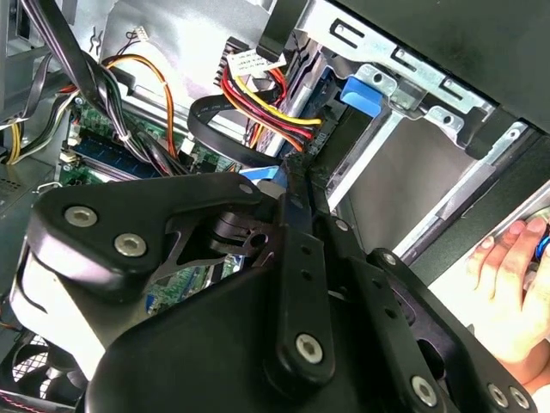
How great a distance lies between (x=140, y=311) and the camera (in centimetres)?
7.2

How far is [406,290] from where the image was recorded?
107 mm

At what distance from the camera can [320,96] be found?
150 millimetres

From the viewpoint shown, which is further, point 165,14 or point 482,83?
point 165,14

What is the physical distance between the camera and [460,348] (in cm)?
8.9

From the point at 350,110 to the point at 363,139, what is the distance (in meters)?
0.015

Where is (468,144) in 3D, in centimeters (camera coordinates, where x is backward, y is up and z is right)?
(-13.8, 2.5, 8.0)

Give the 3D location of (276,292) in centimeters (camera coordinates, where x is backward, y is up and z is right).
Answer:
(-7.6, -2.0, 0.1)

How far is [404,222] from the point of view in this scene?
211 millimetres

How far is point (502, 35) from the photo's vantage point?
11.1 centimetres

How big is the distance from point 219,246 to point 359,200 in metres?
0.194

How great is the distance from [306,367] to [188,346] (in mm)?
21

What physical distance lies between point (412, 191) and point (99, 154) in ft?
0.821

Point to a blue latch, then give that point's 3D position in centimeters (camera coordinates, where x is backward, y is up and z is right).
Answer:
(369, 91), at (-13.7, 4.6, 3.9)

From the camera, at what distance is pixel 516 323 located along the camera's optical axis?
363 mm

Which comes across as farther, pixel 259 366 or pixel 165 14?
pixel 165 14

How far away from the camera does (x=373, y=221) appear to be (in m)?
0.247
